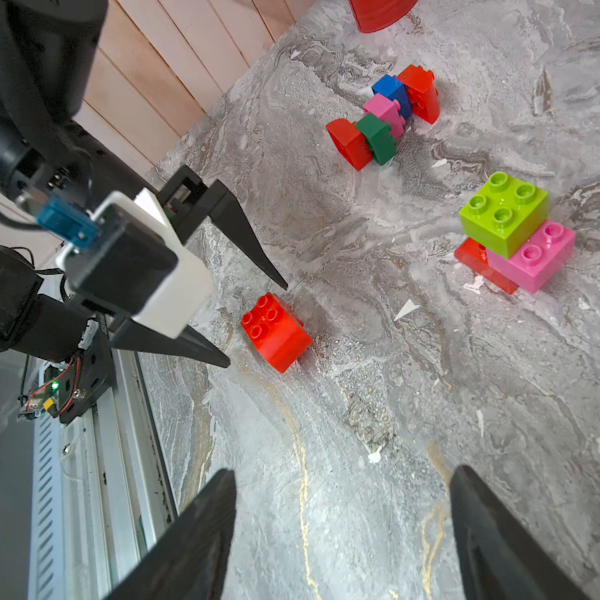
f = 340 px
Query: Would a block dropped immediately to the image-right of the dark green brick located at (378, 136) crowd the space between the dark green brick located at (378, 136) and the red brick located at (476, 261)?
Result: yes
Query: Looking through the back of a transparency of this image, is the pink brick located at (538, 261) on the right or left of the dark green brick located at (378, 136)?
Result: left
Query: A box must be placed so both the lime brick located at (503, 213) and the blue brick located at (391, 88) are to its right in the image. Which one should it sit just beside, the lime brick located at (503, 213) or the blue brick located at (391, 88)?
Result: the blue brick
Query: By the rule that equal-sized things look smaller with distance, which of two equal-sized objects at these positions would seem largest, the blue brick located at (391, 88) or the red brick located at (476, 261)?
Result: the red brick
Query: A point one quarter of the way from the blue brick located at (391, 88) toward the pink brick located at (538, 261) lies on which side of the blue brick located at (391, 88), left or right?
Result: right
Query: Suppose you list the objects from nearest to farthest relative to the camera. Is the dark green brick located at (378, 136) listed later than the lime brick located at (503, 213)?
Result: yes
